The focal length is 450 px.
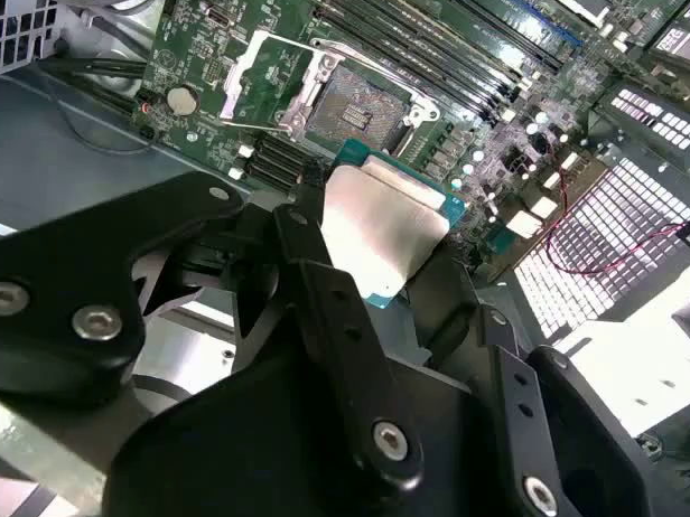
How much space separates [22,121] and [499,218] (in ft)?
1.13

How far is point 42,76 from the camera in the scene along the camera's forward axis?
28.9 centimetres

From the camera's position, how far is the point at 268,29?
0.940ft

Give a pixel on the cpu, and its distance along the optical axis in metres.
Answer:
(379,223), 0.145 metres

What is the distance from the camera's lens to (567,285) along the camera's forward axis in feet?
0.97

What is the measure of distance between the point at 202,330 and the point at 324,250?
0.16 metres

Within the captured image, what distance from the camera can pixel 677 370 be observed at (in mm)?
510

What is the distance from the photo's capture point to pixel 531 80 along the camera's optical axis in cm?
30.2

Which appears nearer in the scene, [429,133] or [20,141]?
[20,141]

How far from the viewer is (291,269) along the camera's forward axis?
90mm

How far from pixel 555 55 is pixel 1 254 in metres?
0.33

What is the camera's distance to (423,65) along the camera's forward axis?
29.6 cm

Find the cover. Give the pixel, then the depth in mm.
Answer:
(301, 95), 304 mm

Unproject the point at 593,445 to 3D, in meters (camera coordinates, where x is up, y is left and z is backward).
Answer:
(-0.039, -0.052, -0.092)

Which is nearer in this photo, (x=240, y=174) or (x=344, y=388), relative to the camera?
(x=344, y=388)

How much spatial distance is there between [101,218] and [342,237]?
0.268 feet

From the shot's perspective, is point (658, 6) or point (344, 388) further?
point (658, 6)

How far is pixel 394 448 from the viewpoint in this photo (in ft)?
0.20

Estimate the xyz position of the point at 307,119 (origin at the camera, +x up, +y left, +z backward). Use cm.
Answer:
(10.0, 2.7, -31.7)
